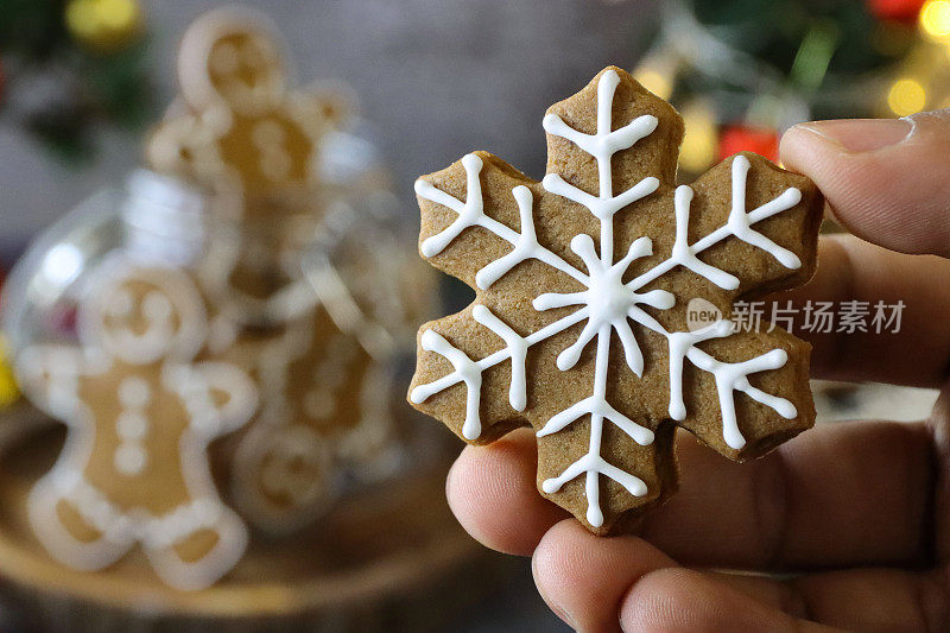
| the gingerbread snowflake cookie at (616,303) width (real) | 0.06 m. |
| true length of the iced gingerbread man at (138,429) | 0.09 m. |
